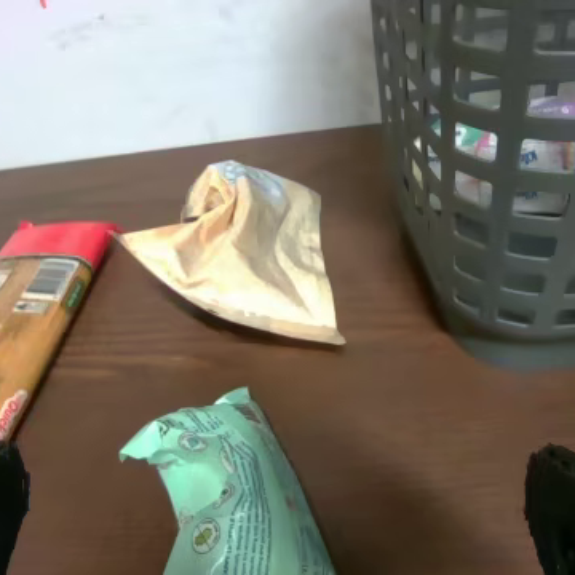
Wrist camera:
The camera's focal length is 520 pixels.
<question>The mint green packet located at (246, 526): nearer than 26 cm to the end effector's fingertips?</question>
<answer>Yep.</answer>
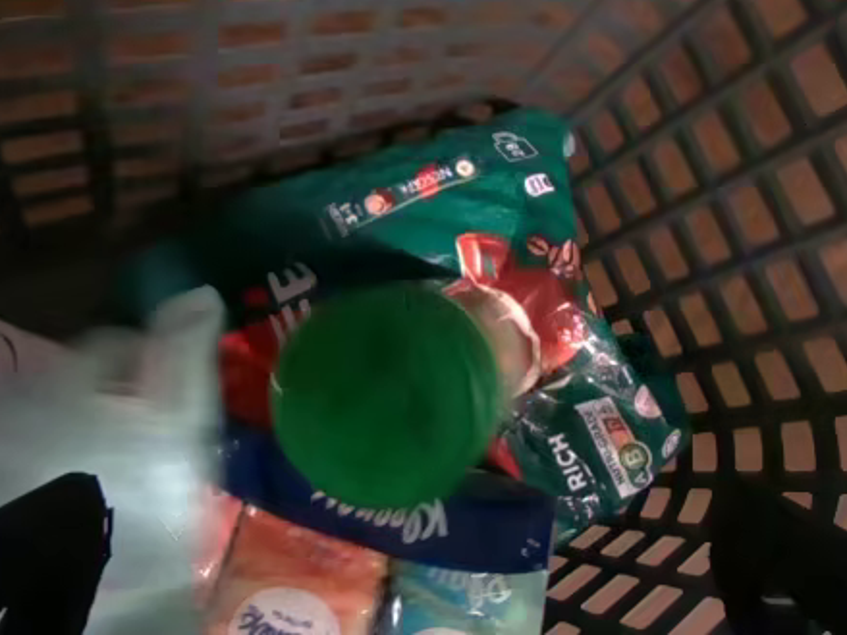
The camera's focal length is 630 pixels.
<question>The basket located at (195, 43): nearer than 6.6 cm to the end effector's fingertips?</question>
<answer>Nope.</answer>
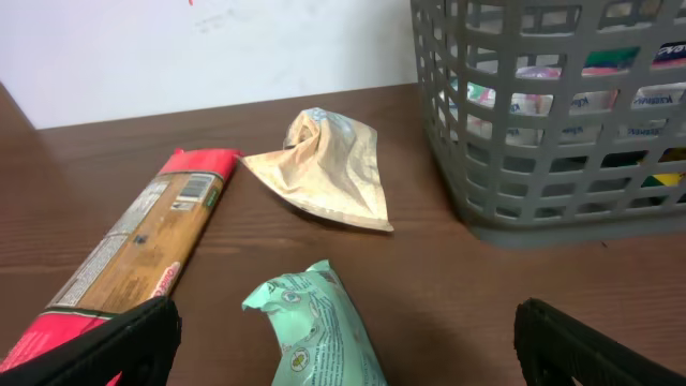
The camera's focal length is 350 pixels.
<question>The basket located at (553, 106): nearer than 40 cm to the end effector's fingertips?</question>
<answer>Yep.</answer>
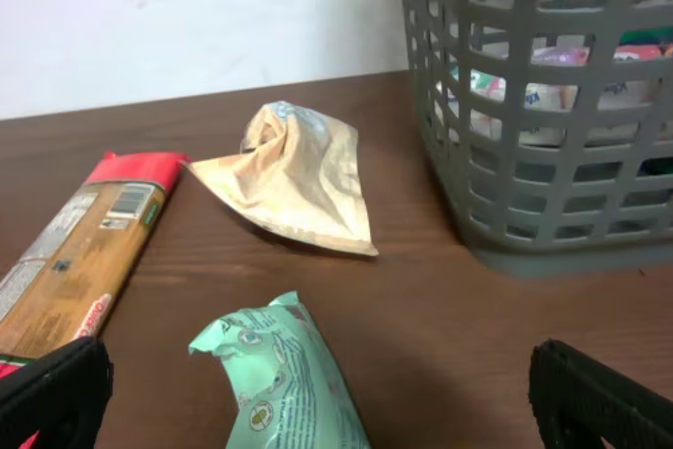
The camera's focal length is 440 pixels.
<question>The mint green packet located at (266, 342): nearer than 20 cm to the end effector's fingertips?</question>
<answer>Yep.</answer>
